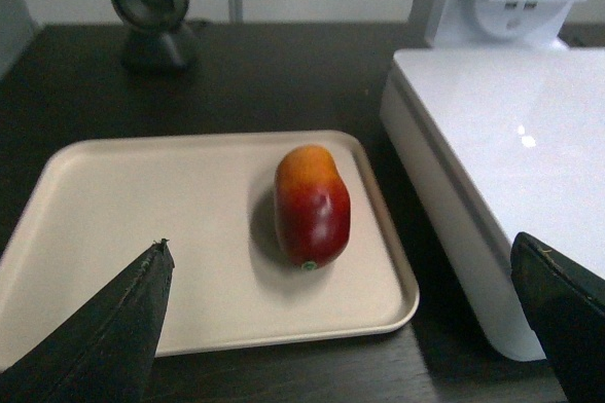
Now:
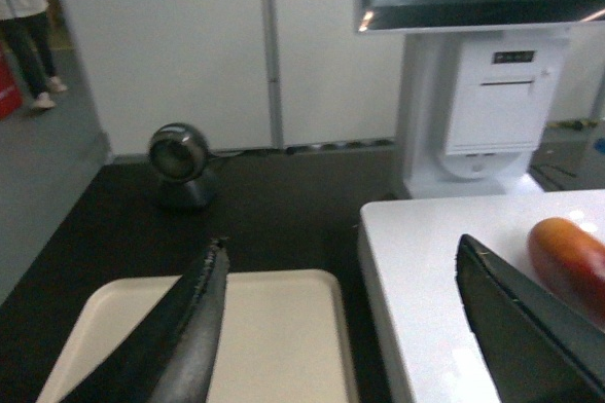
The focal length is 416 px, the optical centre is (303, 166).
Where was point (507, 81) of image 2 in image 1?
out of view
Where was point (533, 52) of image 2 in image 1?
out of view
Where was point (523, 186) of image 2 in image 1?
[553, 49]
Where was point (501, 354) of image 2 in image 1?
on the gripper
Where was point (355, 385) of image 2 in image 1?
[399, 247]
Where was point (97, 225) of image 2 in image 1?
[46, 85]
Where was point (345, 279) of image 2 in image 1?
[365, 143]
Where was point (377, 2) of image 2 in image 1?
out of view
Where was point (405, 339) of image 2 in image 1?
[482, 184]
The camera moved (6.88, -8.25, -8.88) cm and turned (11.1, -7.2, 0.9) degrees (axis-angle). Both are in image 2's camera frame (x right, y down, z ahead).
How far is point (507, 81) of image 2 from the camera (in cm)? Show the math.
Match in image 1: out of view, so can't triangulate
Depth by eye ≈ 48.1 cm
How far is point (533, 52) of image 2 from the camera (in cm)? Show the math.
Match in image 1: out of view, so can't triangulate
Depth by eye ≈ 46.7 cm
